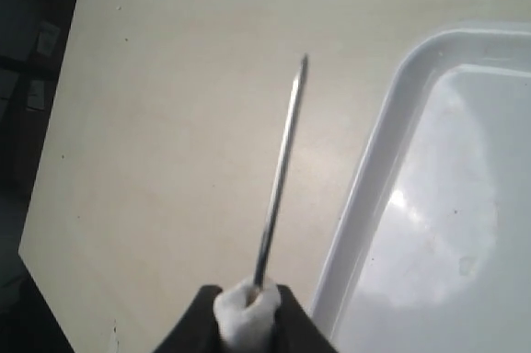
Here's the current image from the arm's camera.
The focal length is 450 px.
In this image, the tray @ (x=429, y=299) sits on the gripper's right.
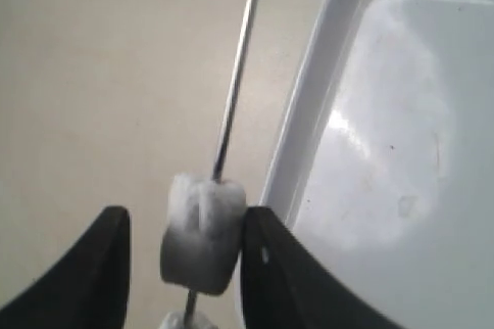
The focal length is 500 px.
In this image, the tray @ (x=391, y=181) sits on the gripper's right.
